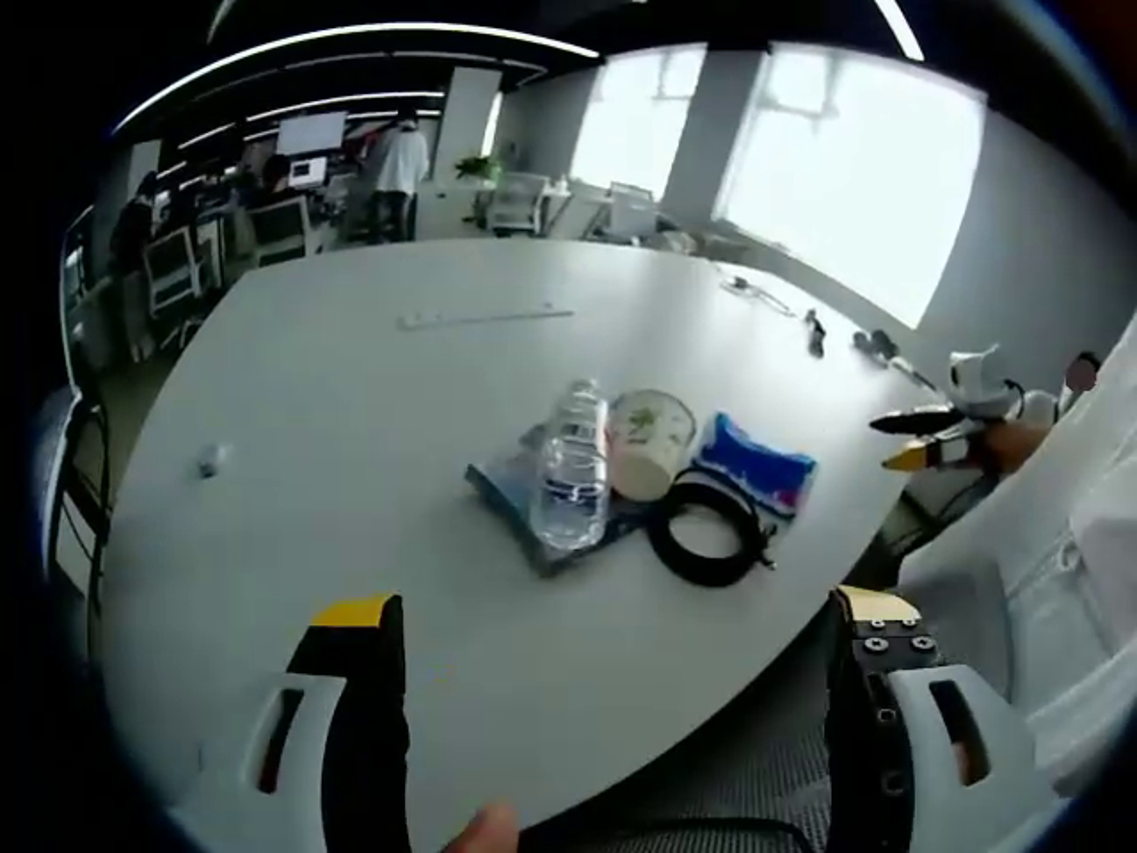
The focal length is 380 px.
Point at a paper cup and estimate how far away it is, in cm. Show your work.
Position in the image: (652, 427)
Opposite edges: (652, 390), (652, 500)
Size in the image = 500 − 390 = 110 px
Physical size ≈ 9.7 cm
Depth = focal length × physical size / size in the image = 380 × 9.7 / 110 = 33.5 cm
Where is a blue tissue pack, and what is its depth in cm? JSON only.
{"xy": [775, 478], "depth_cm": 37.8}
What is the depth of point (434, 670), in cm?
18.4
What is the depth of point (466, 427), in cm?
35.8
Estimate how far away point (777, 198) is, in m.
2.053
